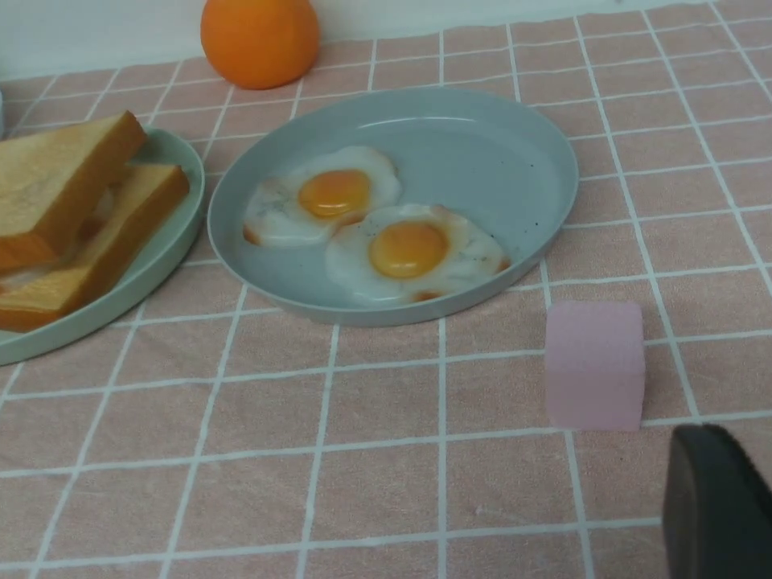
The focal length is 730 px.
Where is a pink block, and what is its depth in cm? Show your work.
Pixel: (593, 328)
Endpoints: (595, 301), (595, 429)
Span in the image = 429 - 301 = 128 px
Actual span ~ 4.8 cm
Depth = focal length * actual span / span in the image = 730 * 4.8 / 128 = 27.4 cm
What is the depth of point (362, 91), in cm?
48.3
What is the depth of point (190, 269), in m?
0.368
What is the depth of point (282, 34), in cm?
47.1
